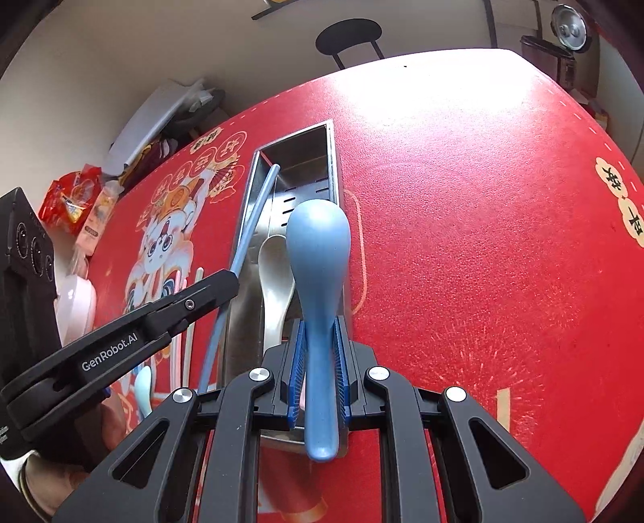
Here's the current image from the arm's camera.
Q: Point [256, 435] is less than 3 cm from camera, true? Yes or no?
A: No
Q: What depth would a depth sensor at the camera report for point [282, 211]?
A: It's roughly 25.5 cm from the lens.
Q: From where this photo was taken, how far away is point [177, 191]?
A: About 41.4 cm from the camera.
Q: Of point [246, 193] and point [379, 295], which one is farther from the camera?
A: I think point [246, 193].
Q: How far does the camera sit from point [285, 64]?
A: Maybe 85.3 cm.
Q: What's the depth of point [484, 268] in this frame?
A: I'd say 15.1 cm.
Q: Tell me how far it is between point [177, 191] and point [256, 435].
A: 47.8 cm or so.
